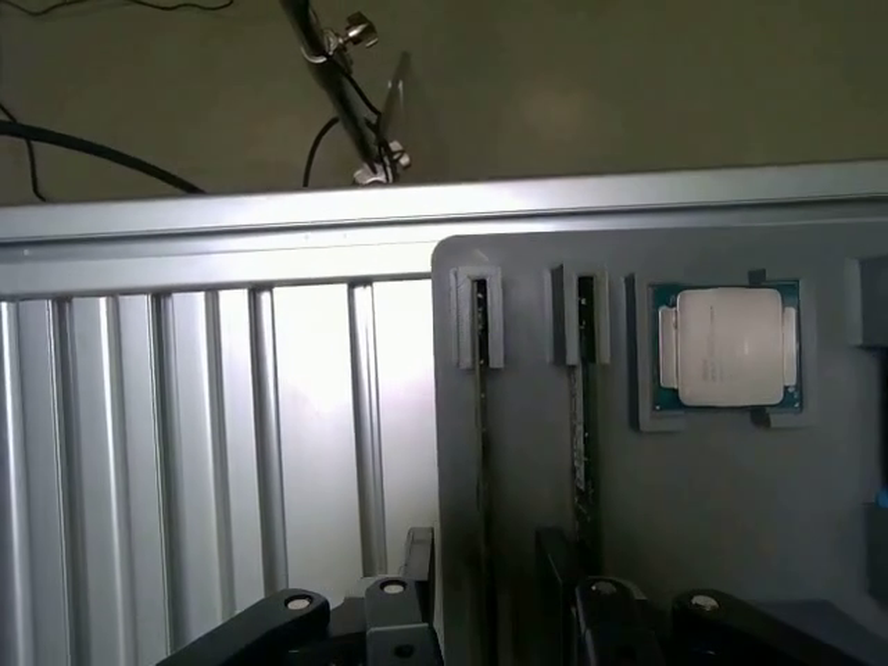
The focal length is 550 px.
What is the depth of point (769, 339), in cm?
19.2
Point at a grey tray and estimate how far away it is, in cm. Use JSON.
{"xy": [777, 527], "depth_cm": 20.6}
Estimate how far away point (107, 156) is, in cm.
34.8
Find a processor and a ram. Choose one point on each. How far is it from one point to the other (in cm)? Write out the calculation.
Processor: pixel (726, 348), depth ≈ 19.2 cm
Ram: pixel (480, 415), depth ≈ 19.9 cm
Gap across the image ≈ 9.0 cm
Depth gap = 19.9 − 19.2 = 0.7 cm
Total distance = √(gap across the image² + depth gap²) = √(9.0² + 0.7²) = 9.0 cm
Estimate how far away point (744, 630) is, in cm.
8.3
